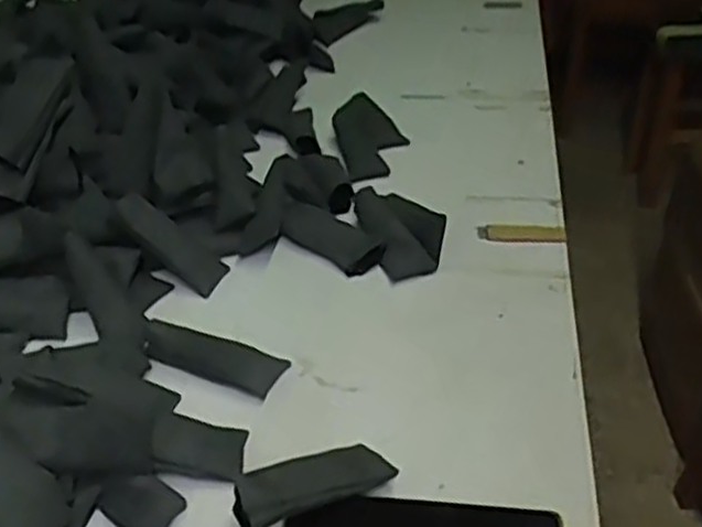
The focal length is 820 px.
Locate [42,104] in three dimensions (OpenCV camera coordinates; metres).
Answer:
(-0.255, -0.131, 0.670)

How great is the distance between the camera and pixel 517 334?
647 mm

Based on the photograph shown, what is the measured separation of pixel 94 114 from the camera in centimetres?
73.2

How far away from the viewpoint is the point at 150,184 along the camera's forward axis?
734 millimetres

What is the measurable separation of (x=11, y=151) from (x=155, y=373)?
0.728 feet

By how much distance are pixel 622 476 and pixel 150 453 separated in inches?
43.19

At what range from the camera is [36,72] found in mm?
697

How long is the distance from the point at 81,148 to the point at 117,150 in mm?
31

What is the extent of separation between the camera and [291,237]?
0.733 meters

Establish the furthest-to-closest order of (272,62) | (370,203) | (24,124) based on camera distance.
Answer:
(272,62), (370,203), (24,124)

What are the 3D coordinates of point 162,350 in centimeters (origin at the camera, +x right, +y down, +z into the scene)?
(-14.1, 6.5, 60.7)

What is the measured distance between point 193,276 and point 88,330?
9.4 cm

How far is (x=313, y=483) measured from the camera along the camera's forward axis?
48.7 cm

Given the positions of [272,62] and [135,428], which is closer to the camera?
[135,428]

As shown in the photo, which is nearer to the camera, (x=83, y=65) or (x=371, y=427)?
(x=371, y=427)

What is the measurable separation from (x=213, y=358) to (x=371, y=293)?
0.151 meters

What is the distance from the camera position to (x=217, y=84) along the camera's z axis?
851mm

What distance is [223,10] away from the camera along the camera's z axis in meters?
0.964

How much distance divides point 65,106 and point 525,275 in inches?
16.63

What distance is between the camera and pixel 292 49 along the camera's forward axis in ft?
3.303

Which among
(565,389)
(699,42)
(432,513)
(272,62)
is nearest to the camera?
(432,513)

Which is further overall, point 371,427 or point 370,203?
point 370,203

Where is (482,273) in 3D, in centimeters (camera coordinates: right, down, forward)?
(11.0, 0.9, 68.7)
